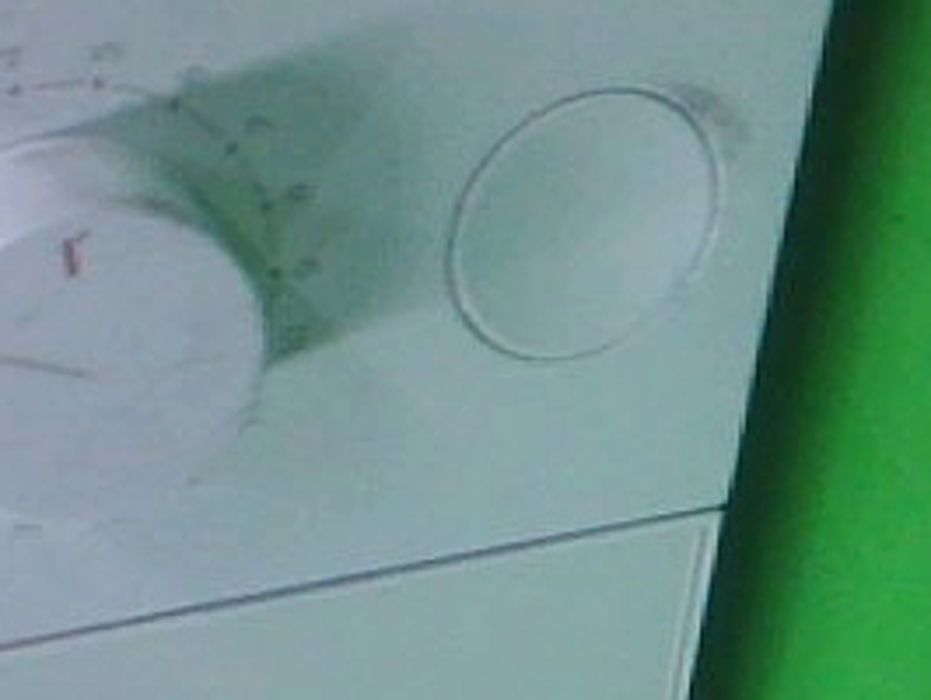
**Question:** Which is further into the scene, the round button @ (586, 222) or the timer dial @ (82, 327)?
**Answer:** The round button.

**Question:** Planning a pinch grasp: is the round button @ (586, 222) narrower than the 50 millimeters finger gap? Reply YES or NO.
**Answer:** YES.

